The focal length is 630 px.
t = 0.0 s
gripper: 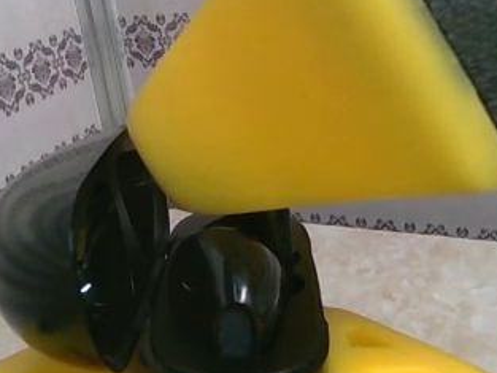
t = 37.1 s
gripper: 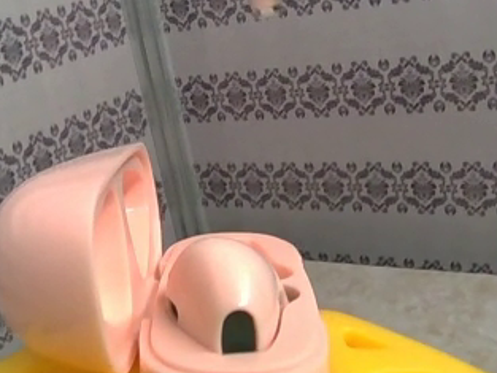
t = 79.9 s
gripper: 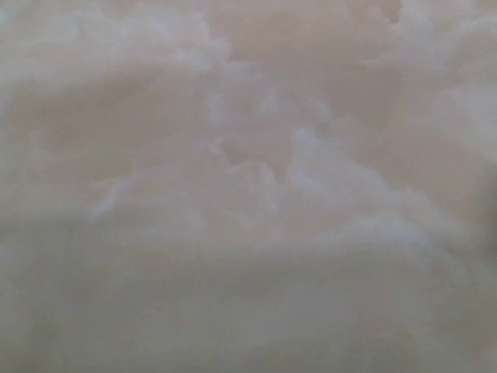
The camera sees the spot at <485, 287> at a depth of 16.5 centimetres.
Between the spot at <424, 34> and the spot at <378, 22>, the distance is 1.6 centimetres.
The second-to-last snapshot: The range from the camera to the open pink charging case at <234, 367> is 6.1 centimetres.
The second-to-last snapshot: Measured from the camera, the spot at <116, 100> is 83.7 centimetres away.
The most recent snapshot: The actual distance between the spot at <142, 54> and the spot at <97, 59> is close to 1.7 centimetres.
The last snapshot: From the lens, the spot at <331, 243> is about 17.6 centimetres away.
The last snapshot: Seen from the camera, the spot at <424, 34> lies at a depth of 21.3 centimetres.
